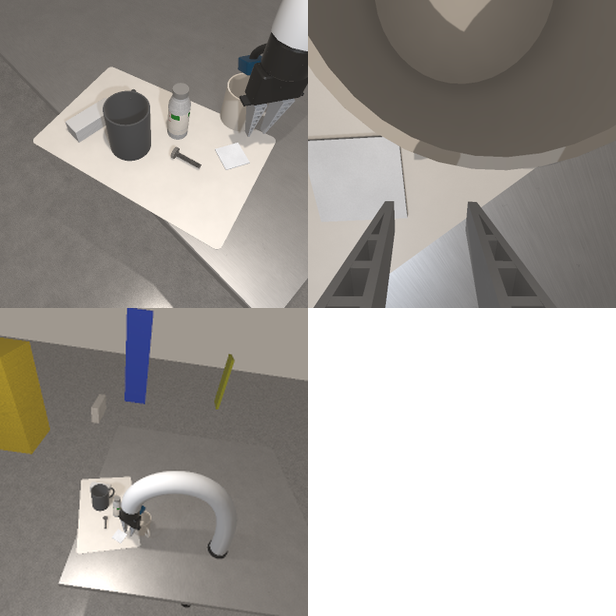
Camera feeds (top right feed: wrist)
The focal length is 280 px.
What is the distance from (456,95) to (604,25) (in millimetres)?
51

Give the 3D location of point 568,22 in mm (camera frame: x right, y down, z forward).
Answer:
(39, -48, 108)

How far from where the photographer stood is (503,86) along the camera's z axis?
115 millimetres

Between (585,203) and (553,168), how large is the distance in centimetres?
3.3

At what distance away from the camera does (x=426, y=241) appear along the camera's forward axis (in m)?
0.177

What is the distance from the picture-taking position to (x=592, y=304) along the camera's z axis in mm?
214

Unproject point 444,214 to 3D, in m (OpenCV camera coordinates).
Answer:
(-0.011, 0.036, 0.170)

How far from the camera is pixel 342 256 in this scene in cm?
17.6

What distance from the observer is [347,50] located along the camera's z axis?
6.2 cm

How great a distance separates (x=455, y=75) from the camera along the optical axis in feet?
0.437

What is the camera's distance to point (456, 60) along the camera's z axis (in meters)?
0.131

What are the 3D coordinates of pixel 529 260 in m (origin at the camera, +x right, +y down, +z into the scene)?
(0.044, 0.070, 0.192)

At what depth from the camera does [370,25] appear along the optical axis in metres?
0.099

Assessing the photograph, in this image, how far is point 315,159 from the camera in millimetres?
145
